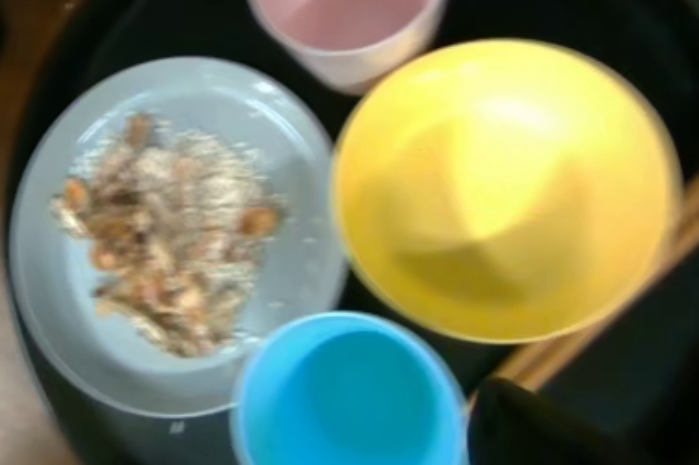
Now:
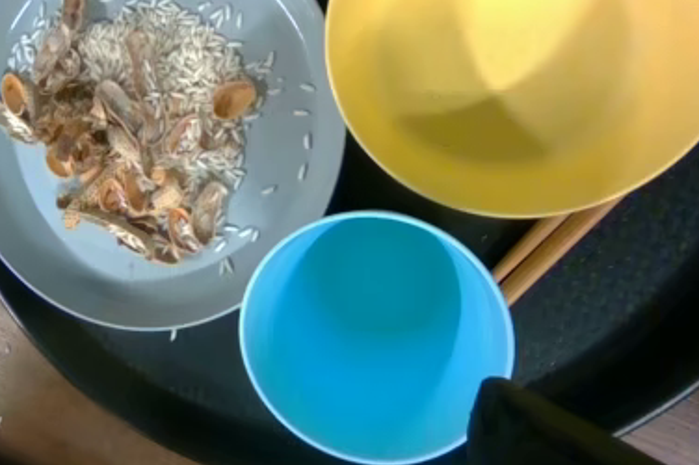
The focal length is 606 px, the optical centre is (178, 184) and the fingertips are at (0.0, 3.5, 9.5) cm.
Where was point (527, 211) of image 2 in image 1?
[499, 337]
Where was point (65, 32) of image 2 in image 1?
[124, 151]
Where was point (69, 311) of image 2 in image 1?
[87, 391]
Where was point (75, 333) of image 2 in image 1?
[88, 416]
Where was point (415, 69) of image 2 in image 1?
[410, 215]
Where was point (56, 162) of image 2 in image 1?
[97, 257]
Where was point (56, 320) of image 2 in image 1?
[74, 400]
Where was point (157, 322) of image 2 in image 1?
[164, 410]
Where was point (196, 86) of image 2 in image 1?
[225, 207]
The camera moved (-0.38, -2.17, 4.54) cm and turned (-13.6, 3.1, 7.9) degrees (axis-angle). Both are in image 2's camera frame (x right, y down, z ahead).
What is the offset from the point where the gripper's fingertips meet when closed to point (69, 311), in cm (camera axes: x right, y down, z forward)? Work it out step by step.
Same point in image 1: (87, 391)
Lens distortion: small
With the camera's turn undone = (87, 391) rotated by (13.6, -3.1, -7.9) degrees = (77, 253)
Parallax in y = 253 - 311 = -58 px
Pixels from centre = 253 - 184 = 69 px
Depth = (focal length · move down - pixels from centre · move ahead) / parallax = (606 · (-2.17) - 69 · 4.54) / (-58) = (-1315.02 - 313.26) / (-58) = -1628.28 / (-58) = 28.1 cm
Right of the camera = (x - centre x) · depth / focal length = (69 - 178) · 28.1 / 606 = -5.1 cm
Down from the camera = (y - centre y) · depth / focal length = (311 - 184) · 28.1 / 606 = 5.9 cm
From the fingertips = (right, down, depth) - fingertips = (-5.1, 5.9, 28.1) - (0.0, 3.5, 9.5) = (-5.1, 2.4, 18.6) cm
Would the fingertips close on that exact spot? no
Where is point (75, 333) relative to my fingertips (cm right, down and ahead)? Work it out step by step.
Same point in image 1: (88, 416)
Lens distortion: small
With the camera's turn undone = (88, 416) rotated by (13.6, -3.1, -7.9) degrees = (82, 275)
Parallax in y = 275 - 333 = -58 px
Pixels from centre = 275 - 184 = 91 px
Depth = (focal length · move down - pixels from centre · move ahead) / parallax = (606 · (-2.17) - 91 · 4.54) / (-58) = (-1315.02 - 413.14) / (-58) = -1728.16 / (-58) = 29.8 cm
Right of the camera = (x - centre x) · depth / focal length = (75 - 178) · 29.8 / 606 = -5.1 cm
Down from the camera = (y - centre y) · depth / focal length = (333 - 184) · 29.8 / 606 = 7.3 cm
From the fingertips = (right, down, depth) - fingertips = (-5.1, 7.3, 29.8) - (0.0, 3.5, 9.5) = (-5.1, 3.8, 20.3) cm
Would the fingertips close on that exact spot? no
